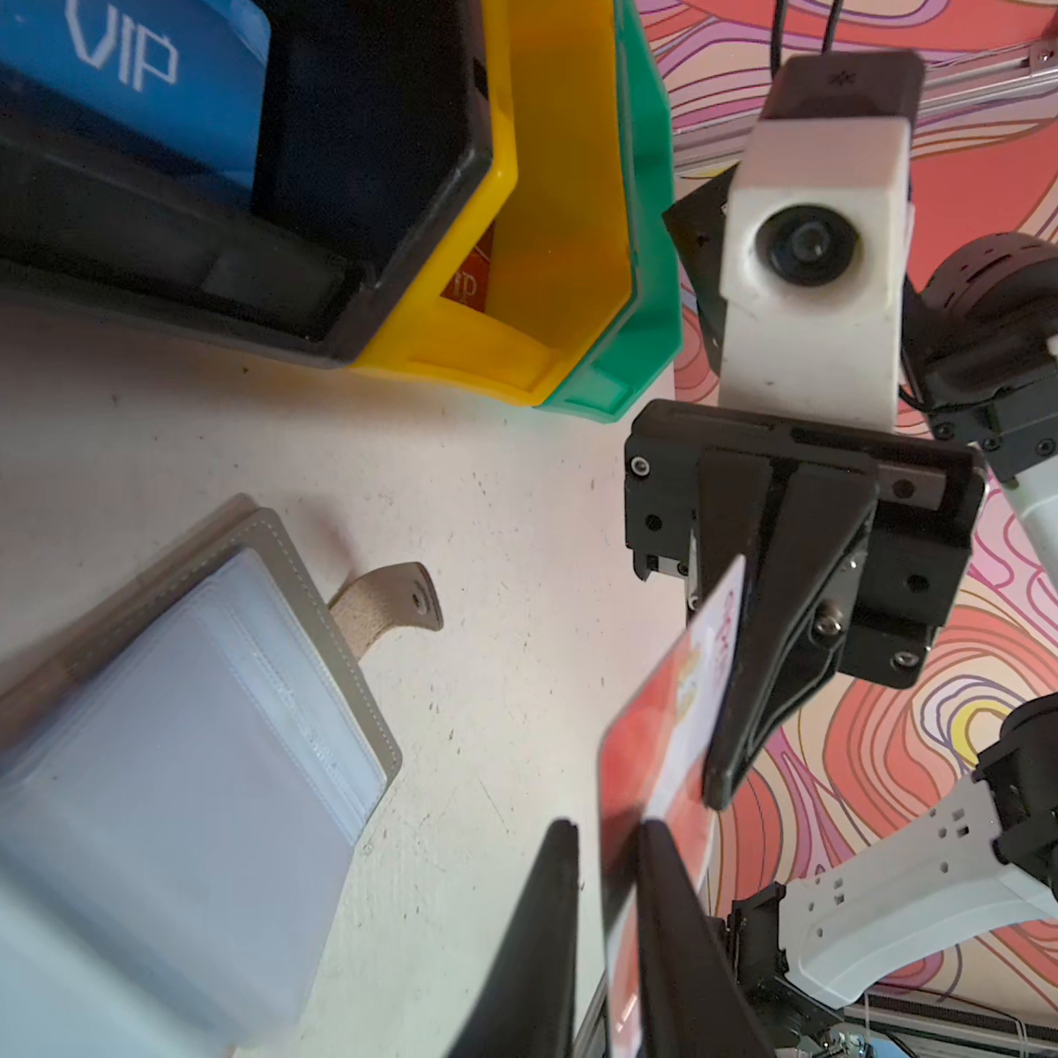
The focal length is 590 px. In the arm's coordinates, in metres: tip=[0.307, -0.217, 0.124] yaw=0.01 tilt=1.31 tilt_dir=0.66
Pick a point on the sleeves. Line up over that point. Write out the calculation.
Sleeves: pixel (167, 733)
Where the gripper would land: (140, 805)
Error right in the image ≈ 0.004 m
Error up in the image ≈ 0.013 m
Image right, in the arm's axes = (cos(yaw), sin(yaw)) = (cos(0.01), sin(0.01)) = (1.000, 0.010)
Image up, in the arm's axes = (-sin(yaw), cos(yaw)) = (-0.010, 1.000)
Move = error right × image right + error up × image up = 0.004 × (1.000, 0.010) + 0.013 × (-0.010, 1.000) = (0.004, 0.013) m
New position = tip + move = (0.307, -0.217) + (0.004, 0.013) = (0.311, -0.204) m
Distance to move = √(0.004² + 0.013²) = 0.014 m
Already lined up (within 0.02 m)? 0.014 < 0.02, so yes
